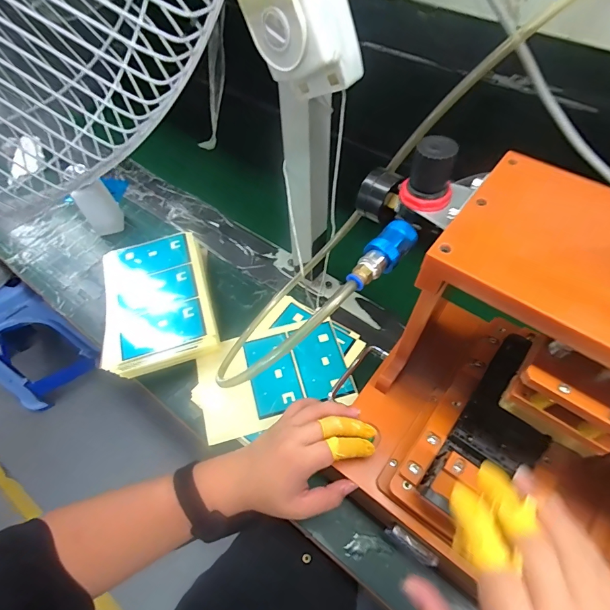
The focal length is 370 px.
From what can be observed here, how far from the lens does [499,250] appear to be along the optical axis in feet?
0.76

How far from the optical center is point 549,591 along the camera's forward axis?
0.618 ft

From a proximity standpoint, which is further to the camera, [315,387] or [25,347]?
[25,347]

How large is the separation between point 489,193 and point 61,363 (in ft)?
4.71

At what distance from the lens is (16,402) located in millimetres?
1240

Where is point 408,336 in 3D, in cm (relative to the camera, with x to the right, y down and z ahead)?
(10.3, 3.2, 36.9)

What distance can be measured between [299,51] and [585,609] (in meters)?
0.41

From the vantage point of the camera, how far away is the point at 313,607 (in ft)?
1.44

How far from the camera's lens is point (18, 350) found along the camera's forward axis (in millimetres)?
1356

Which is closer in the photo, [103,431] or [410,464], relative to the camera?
[410,464]

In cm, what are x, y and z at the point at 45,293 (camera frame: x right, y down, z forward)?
(-49.0, -2.0, 68.5)

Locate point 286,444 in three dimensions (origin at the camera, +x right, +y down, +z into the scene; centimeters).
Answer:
(-1.9, 13.9, 35.4)

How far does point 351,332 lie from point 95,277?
19.64 inches

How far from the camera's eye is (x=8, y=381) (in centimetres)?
115.4

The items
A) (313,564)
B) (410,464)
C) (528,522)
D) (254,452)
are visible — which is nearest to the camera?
(528,522)

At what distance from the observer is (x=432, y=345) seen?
44.8 centimetres

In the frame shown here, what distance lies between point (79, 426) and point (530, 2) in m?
1.67

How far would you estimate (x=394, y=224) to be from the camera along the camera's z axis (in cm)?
28.9

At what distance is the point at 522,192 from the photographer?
25.6 centimetres

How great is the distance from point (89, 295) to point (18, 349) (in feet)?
3.22

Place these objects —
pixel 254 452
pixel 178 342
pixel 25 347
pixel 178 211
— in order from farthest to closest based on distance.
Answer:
pixel 25 347 → pixel 178 211 → pixel 178 342 → pixel 254 452

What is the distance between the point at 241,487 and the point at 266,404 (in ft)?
0.58

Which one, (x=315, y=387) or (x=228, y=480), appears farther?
(x=315, y=387)
